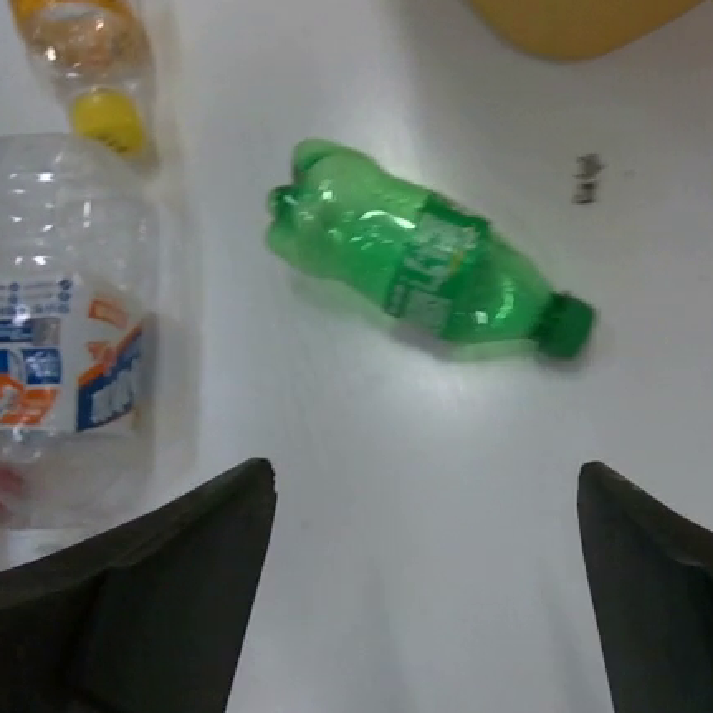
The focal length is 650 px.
On a slide of this picture viewed from its reverse side, which way from the yellow-labelled bottle near column 90, row 45 is the green bottle near column 354, row 224, right or left?
Answer:
Left.
From the camera's angle, does the green bottle near column 354, row 224 head right if it's pushed at the yellow cap near column 105, row 114?
Answer:
No.
Which border of the frame, right or left, lies furthest from the yellow-labelled bottle near column 90, row 45?
Answer:
Right.
